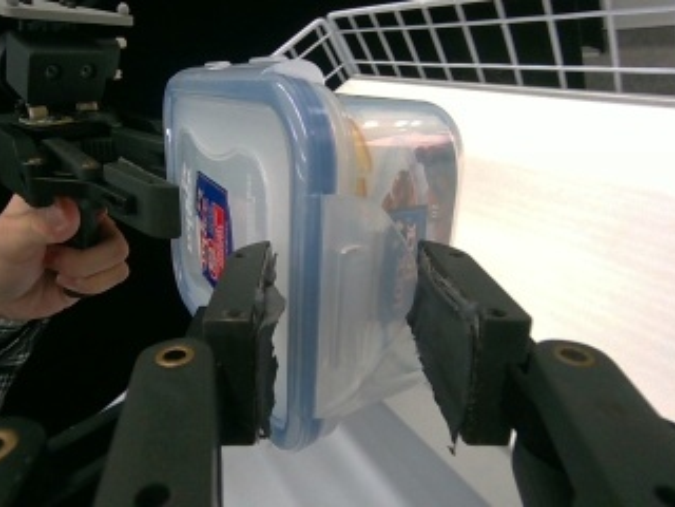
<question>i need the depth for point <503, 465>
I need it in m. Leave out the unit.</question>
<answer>0.302</answer>
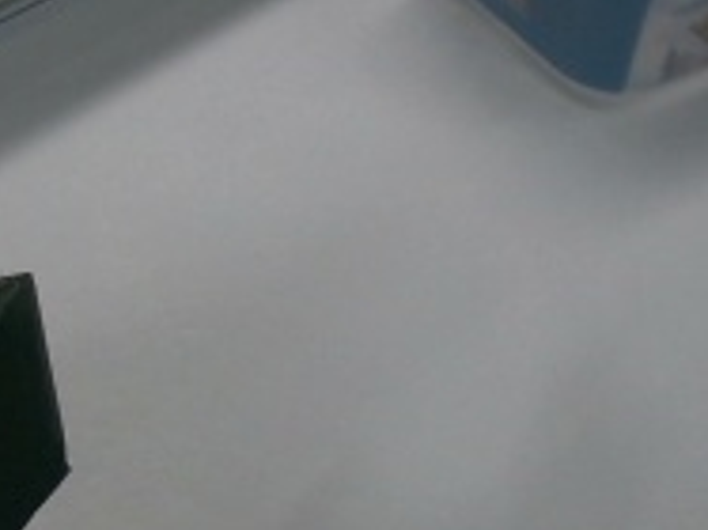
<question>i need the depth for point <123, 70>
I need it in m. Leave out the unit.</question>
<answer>0.214</answer>
